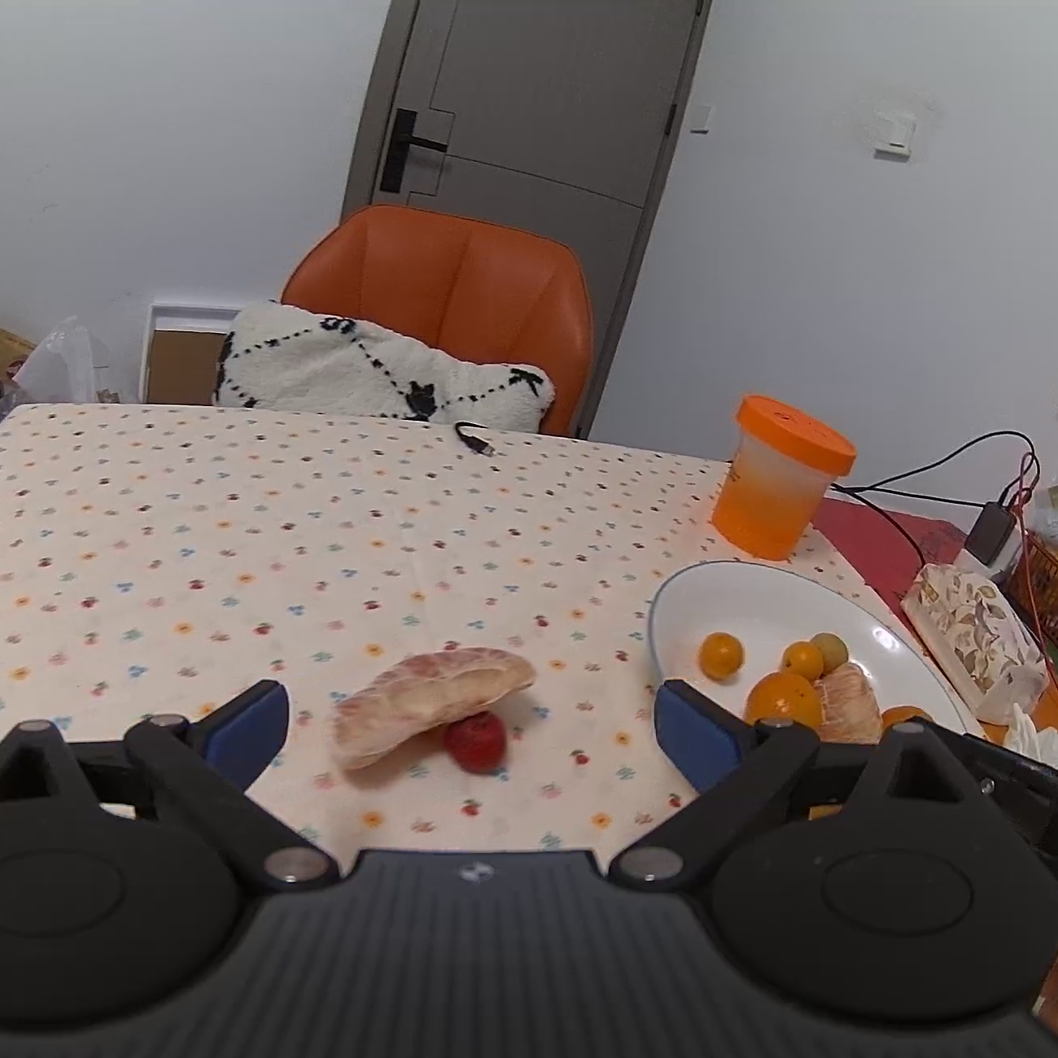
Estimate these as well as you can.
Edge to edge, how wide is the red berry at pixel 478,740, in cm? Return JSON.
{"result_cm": 2.2}

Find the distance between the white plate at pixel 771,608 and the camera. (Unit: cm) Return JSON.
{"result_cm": 32.7}

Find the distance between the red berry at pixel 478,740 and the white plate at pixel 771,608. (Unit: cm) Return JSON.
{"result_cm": 21.0}

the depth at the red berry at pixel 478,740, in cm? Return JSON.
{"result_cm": 21.6}

